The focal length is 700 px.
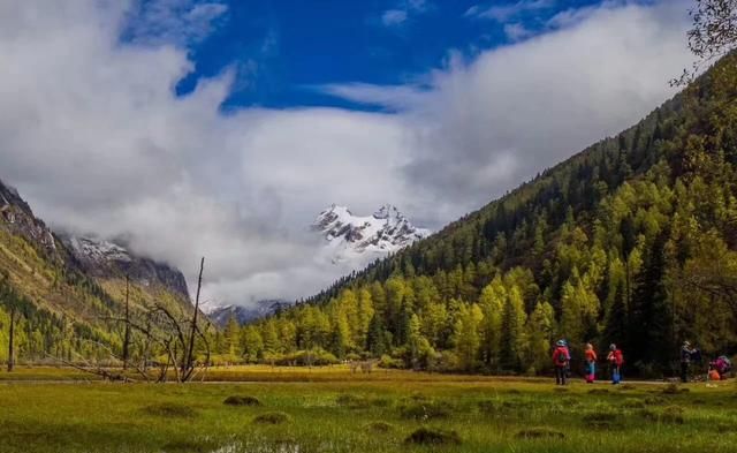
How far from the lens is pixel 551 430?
815 inches

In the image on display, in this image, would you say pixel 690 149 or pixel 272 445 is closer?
pixel 272 445

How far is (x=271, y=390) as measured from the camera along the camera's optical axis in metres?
51.4

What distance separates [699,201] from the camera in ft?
87.1

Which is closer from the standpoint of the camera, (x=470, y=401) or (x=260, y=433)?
(x=260, y=433)

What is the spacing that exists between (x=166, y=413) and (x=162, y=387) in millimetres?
23837

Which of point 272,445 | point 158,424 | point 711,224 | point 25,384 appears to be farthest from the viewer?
point 25,384

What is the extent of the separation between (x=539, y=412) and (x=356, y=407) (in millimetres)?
8616

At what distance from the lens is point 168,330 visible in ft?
215

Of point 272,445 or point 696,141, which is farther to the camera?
point 696,141

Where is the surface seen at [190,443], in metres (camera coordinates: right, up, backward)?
(-4.76, -5.79, -18.66)

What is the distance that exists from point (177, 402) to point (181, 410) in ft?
18.2

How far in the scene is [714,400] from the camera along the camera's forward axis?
3809 cm

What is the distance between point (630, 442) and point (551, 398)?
22.8 metres

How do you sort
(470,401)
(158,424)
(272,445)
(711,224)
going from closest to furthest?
(272,445), (158,424), (711,224), (470,401)

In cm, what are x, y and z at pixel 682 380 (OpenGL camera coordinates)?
(2905, -1429, -6456)

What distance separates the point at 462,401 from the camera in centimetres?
3788

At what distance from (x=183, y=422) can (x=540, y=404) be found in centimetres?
1924

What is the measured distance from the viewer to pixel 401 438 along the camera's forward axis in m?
19.8

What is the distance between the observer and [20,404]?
101 ft

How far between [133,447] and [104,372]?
49.4m

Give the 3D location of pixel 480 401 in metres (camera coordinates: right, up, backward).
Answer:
(6.06, -9.44, -37.62)

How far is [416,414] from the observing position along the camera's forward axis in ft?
95.1
